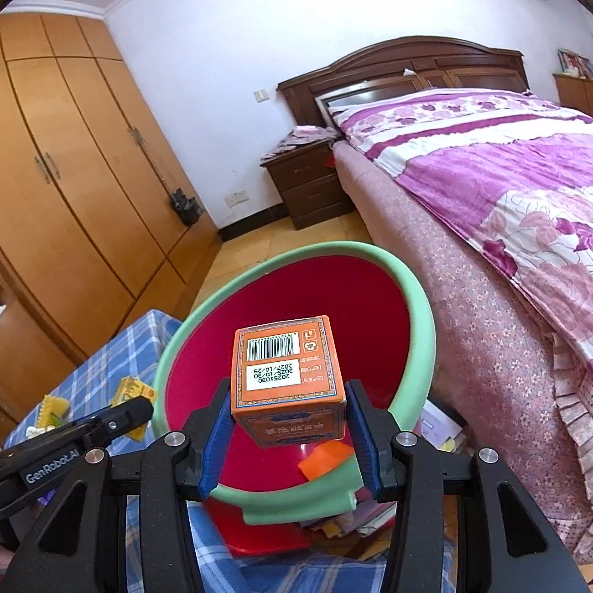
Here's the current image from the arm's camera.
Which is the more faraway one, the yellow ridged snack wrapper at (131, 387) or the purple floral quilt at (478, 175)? It's the purple floral quilt.
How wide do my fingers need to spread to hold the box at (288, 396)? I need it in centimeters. Best guess: 4 centimeters.
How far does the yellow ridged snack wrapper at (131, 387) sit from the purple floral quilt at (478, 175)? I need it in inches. Around 23 inches.
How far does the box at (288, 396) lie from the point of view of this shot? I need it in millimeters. Its depth is about 100 millimeters.
